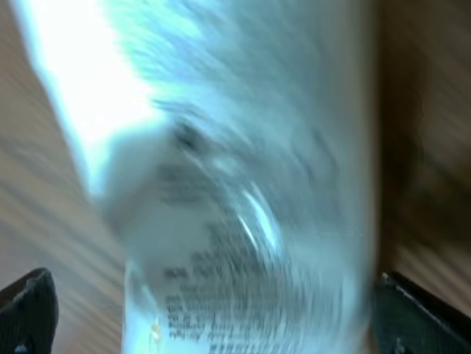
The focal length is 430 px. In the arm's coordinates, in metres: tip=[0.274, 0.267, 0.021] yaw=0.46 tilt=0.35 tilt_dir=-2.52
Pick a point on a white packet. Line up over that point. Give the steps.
White packet: pixel (191, 0)
Spot straight below the gripper: (222, 271)
Offset right in the image ≈ -0.012 m
Offset up in the image ≈ 0.059 m
Image right, in the arm's axes = (cos(yaw), sin(yaw)) = (cos(0.46), sin(0.46)) = (0.896, 0.444)
Image up, in the arm's axes = (-sin(yaw), cos(yaw)) = (-0.444, 0.896)
Move = offset right × image right + offset up × image up = -0.012 × (0.896, 0.444) + 0.059 × (-0.444, 0.896) = (-0.037, 0.048) m
Goal = tip + move = (0.274, 0.267) + (-0.037, 0.048) = (0.237, 0.315) m
Distance to move = √((-0.037)² + 0.048²) = 0.061 m
Lined up before moving (within 0.02 m)? 0.061 ≥ 0.02, so no
